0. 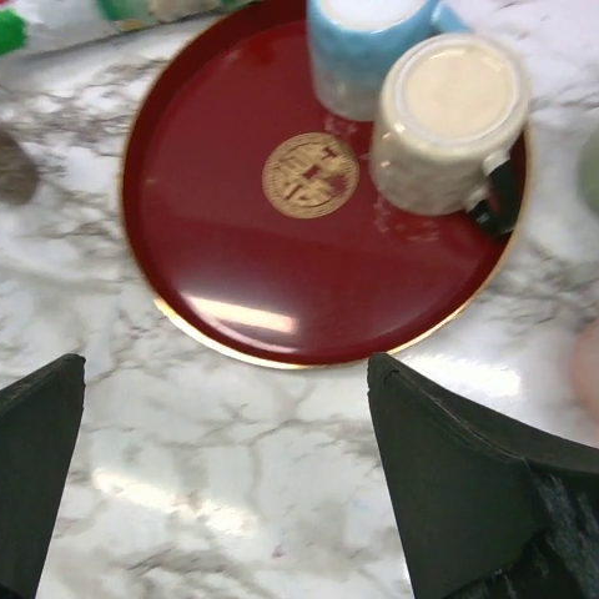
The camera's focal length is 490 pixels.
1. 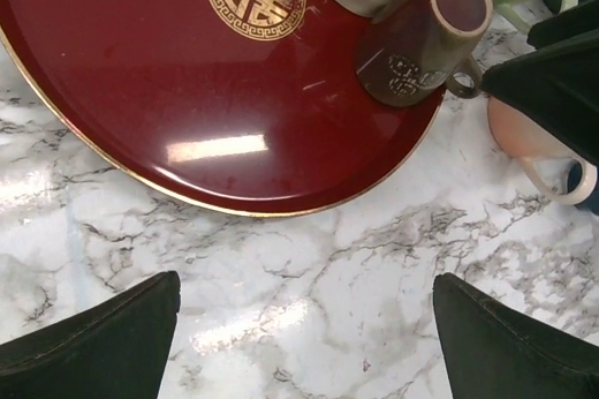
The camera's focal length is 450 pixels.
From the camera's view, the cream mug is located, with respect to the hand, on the right.
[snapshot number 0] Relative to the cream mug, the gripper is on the left.
